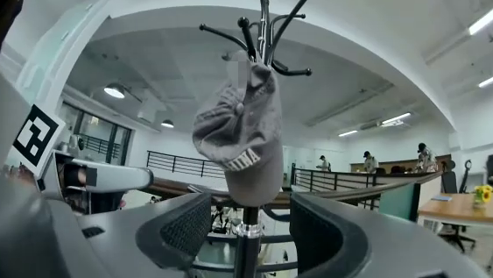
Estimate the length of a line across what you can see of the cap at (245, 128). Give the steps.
Physical size ≈ 12.2 cm
Edge pixels: (192, 130), (280, 127)
Size in pixels = √((280 - 192)² + (130 - 127)²) = 88 px
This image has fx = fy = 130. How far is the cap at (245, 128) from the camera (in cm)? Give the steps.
Depth = focal length · physical size / size in pixels = 130 · 12.2 / 88 = 18.0 cm
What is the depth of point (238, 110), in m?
0.173
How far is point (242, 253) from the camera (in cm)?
20.3
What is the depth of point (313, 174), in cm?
445.9
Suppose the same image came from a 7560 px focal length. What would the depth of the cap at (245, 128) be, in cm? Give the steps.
Depth = focal length · physical size / size in pixels = 7560 · 12.2 / 88 = 1048.1 cm
